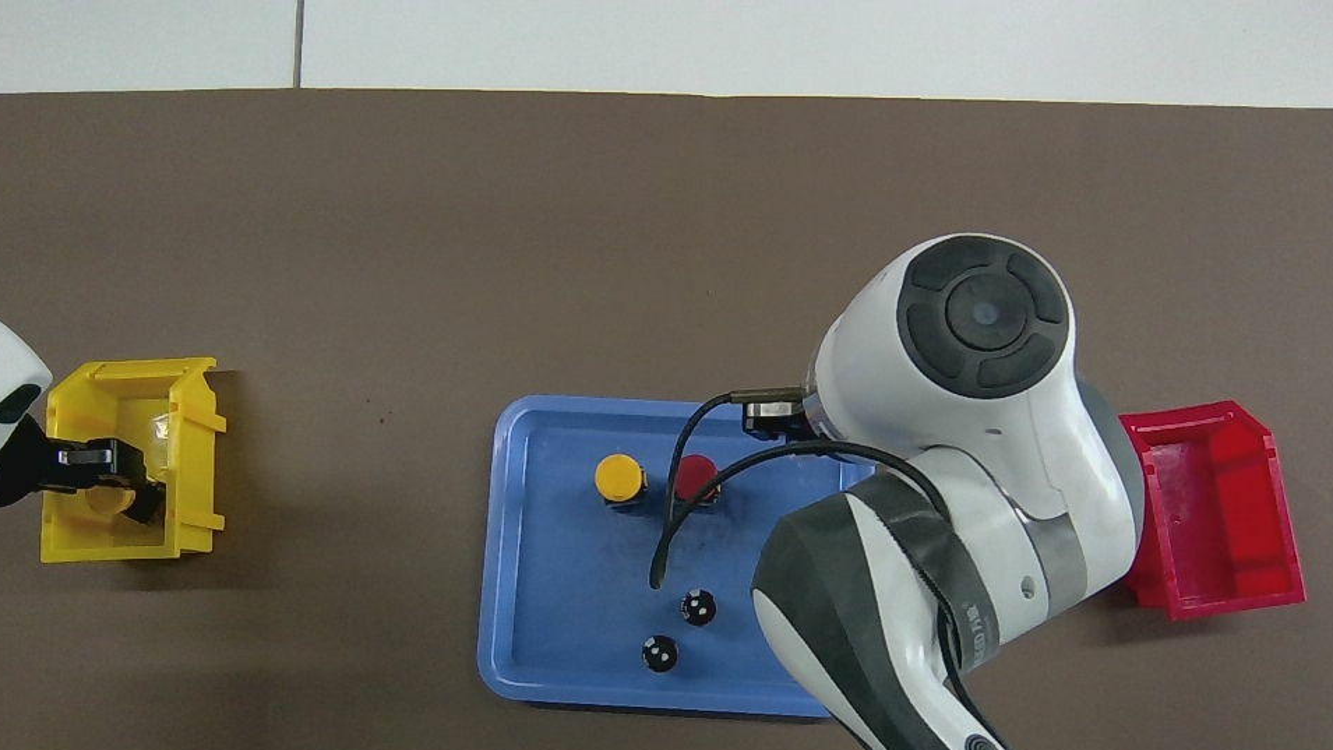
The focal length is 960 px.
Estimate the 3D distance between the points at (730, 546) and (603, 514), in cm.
11.7
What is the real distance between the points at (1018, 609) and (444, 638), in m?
0.57
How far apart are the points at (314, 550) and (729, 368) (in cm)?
40.6
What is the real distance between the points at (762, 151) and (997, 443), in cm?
58.6
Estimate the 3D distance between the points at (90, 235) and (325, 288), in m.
0.23
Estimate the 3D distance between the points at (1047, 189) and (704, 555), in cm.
46.6
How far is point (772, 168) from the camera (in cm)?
89.0
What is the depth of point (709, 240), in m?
0.89
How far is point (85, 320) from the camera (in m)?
0.88
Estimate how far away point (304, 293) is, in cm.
87.9
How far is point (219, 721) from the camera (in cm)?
83.0
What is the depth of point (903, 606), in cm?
40.3
